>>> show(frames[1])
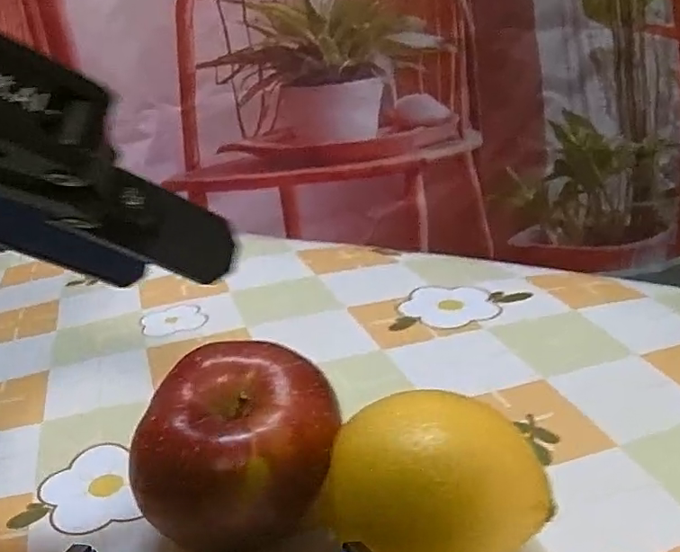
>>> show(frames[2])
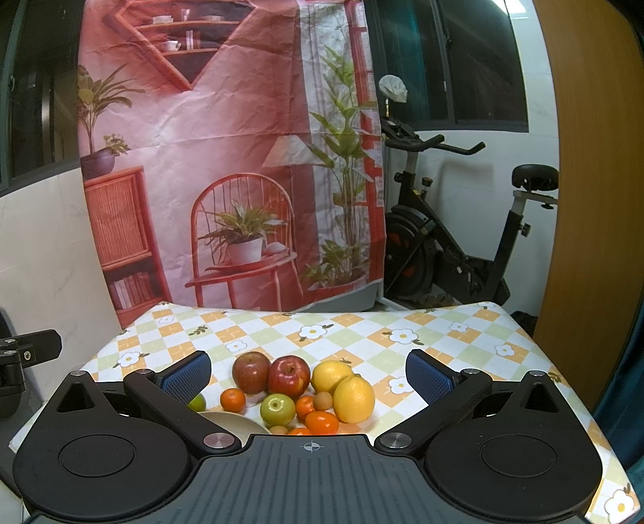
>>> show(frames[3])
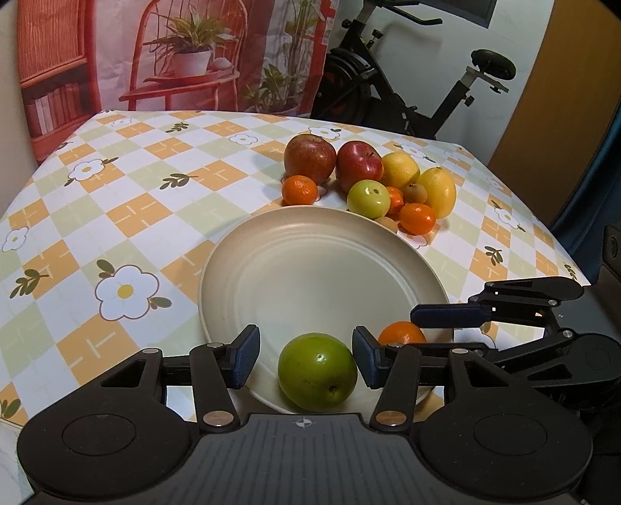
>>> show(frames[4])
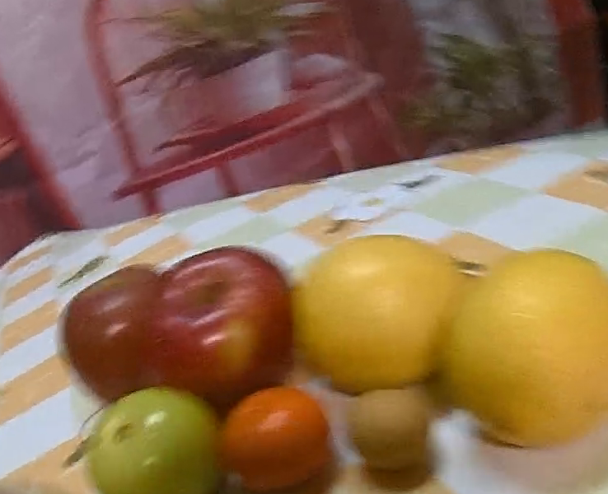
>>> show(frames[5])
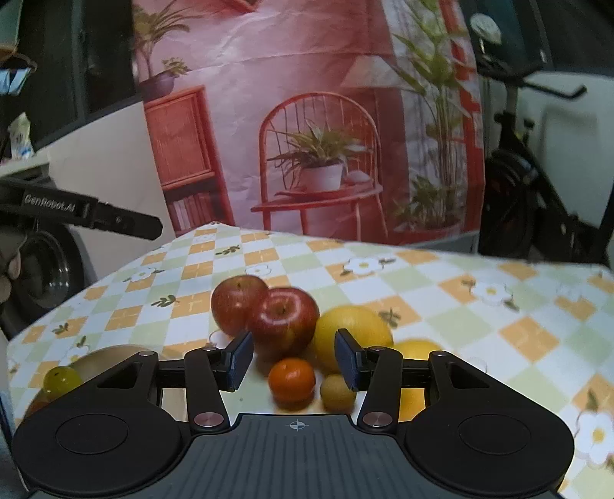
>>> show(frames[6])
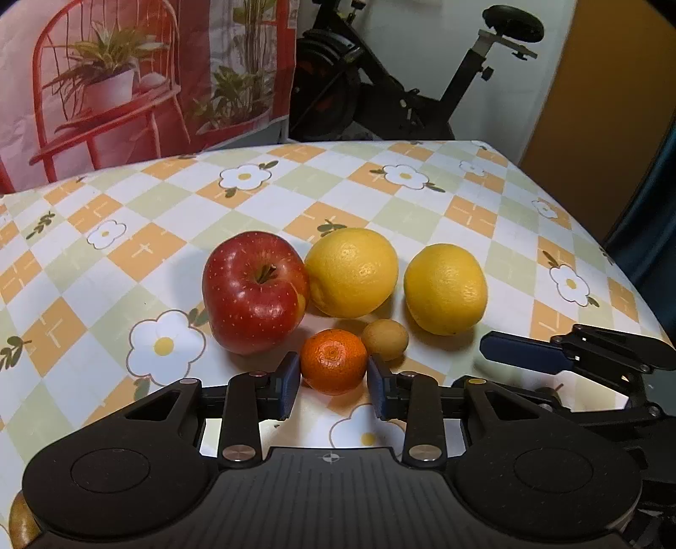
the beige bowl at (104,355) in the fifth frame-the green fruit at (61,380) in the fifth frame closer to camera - the green fruit
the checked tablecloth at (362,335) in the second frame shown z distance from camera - 56 centimeters
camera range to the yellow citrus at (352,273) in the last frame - 17 centimeters
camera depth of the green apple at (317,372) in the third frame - 13 centimeters
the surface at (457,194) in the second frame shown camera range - 138 centimeters
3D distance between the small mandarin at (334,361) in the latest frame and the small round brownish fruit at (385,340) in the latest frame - 4 centimeters
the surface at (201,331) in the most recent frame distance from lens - 19 centimeters
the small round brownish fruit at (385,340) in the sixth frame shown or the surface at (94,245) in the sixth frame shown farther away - the surface at (94,245) in the sixth frame shown
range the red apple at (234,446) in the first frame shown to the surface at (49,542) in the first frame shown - 9 centimeters
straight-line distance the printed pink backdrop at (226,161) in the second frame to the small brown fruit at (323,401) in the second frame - 86 centimeters
